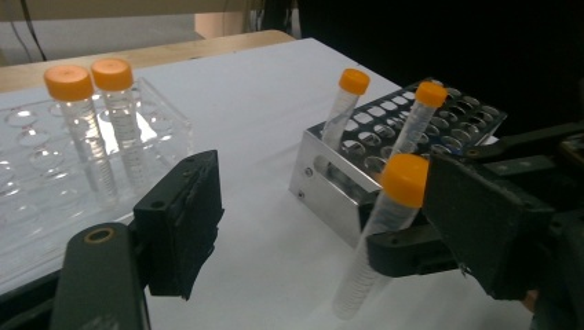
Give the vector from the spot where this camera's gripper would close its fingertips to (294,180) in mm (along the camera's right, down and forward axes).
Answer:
(-7, 9, 170)

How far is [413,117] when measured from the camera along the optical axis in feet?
0.76

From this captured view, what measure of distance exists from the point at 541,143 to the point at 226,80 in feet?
1.21

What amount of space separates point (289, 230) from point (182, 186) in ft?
0.63

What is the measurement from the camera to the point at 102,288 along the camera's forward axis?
51mm

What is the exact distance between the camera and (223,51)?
0.53m

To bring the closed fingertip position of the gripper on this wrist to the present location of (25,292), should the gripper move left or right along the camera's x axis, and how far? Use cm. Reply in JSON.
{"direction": "left", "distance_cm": 6.3}

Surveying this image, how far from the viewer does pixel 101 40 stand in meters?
1.80

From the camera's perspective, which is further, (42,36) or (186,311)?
(42,36)

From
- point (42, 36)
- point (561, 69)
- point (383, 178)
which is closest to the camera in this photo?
point (383, 178)

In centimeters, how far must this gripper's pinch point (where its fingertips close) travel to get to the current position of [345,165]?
12.1

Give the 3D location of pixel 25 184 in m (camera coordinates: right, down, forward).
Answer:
(-0.151, 0.012, 0.169)

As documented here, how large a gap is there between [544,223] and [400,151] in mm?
196

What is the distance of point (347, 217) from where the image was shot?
0.25 m

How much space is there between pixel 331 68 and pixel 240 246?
38.9 centimetres

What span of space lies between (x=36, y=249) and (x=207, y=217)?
7.53 inches

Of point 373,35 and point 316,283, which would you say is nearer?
point 316,283

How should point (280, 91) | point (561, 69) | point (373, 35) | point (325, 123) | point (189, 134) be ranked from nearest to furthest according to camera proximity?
point (189, 134)
point (325, 123)
point (280, 91)
point (561, 69)
point (373, 35)

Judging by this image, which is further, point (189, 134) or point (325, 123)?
point (325, 123)

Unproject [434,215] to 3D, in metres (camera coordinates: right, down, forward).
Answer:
(0.041, 0.015, 0.085)

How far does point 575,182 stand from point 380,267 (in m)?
0.09

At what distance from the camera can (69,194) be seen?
0.631ft

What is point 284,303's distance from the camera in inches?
8.35

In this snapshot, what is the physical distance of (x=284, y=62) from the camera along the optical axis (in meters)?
0.51

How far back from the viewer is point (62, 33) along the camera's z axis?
1.78 metres

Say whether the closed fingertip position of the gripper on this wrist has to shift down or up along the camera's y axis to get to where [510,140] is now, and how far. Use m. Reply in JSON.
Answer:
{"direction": "up", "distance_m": 0.019}

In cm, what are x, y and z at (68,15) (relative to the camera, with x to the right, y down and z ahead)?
(-91.6, -61.3, 122.0)
